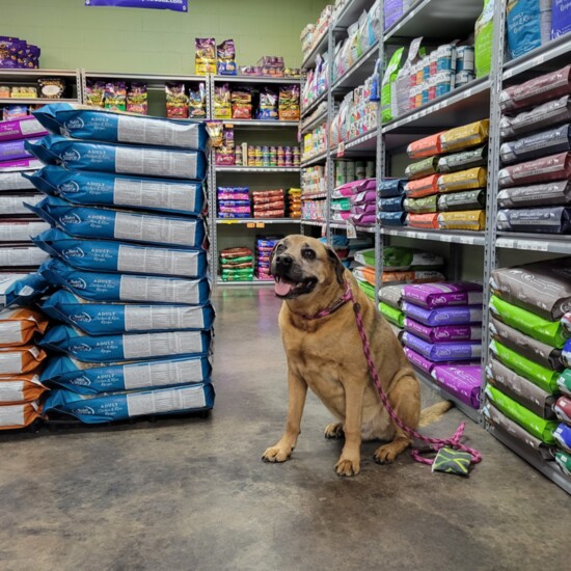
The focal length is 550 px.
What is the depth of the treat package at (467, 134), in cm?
279.1
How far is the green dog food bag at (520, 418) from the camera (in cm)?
214.3
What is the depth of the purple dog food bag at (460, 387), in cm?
285.5
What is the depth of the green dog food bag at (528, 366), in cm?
213.8
